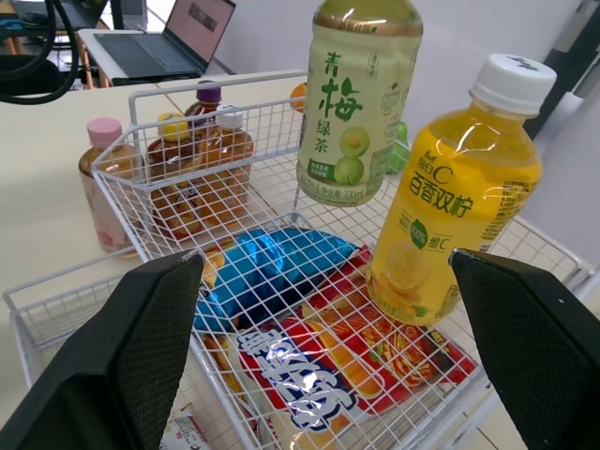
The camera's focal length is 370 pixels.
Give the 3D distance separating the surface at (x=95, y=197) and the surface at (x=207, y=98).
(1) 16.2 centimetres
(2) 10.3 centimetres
(1) 16.2 centimetres
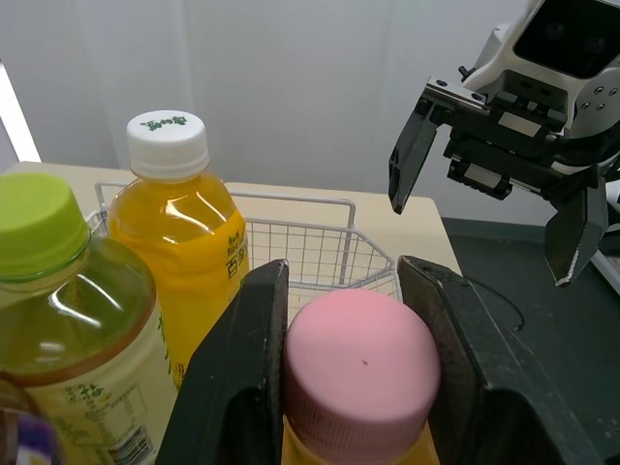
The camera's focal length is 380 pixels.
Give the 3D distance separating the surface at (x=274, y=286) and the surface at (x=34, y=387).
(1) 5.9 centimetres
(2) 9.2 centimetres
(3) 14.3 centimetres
(2) 9.2 centimetres
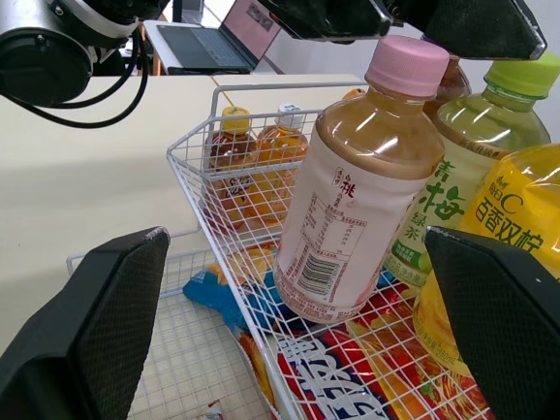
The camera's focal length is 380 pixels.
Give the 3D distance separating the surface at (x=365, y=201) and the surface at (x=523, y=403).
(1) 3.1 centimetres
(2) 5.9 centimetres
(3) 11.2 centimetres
(3) 11.2 centimetres
